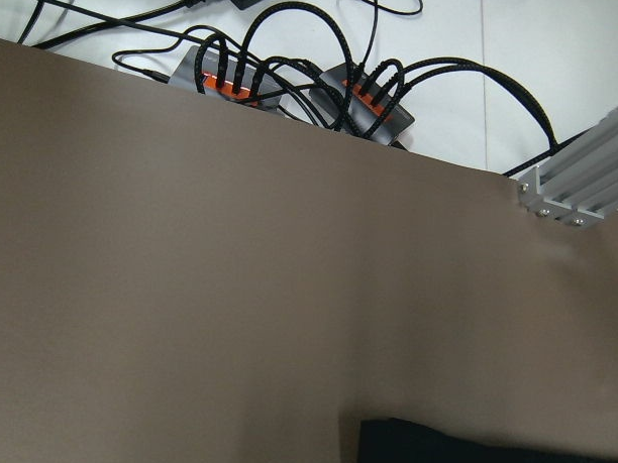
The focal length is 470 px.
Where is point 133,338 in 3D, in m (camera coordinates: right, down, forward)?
(-0.106, 0.065, 0.285)

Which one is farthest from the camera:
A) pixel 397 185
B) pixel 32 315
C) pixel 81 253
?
pixel 397 185

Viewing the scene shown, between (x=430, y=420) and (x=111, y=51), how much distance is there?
42.2 centimetres

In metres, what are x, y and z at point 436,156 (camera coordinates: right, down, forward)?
(0.139, -0.081, 0.511)

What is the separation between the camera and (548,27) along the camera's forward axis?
0.655 m

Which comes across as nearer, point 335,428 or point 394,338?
point 335,428

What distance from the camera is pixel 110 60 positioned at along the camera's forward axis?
0.443 m

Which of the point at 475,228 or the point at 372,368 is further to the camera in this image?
the point at 475,228

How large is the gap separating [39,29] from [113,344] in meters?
0.326

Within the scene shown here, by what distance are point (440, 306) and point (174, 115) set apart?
0.805ft

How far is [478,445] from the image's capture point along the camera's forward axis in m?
0.309

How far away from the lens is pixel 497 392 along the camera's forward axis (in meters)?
0.332

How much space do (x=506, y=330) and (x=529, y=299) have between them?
0.037 metres

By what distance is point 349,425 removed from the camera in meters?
0.297

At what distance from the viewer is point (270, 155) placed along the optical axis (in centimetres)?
36.3

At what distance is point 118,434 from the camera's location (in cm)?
26.3

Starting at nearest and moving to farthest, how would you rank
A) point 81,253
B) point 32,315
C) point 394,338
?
point 32,315
point 81,253
point 394,338

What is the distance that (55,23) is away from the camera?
44.3 cm

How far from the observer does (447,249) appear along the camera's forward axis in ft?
1.214

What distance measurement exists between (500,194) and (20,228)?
0.363 m

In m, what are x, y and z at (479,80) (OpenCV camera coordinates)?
(0.209, -0.187, 0.578)

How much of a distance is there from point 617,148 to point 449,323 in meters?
0.167

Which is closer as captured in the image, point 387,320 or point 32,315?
point 32,315
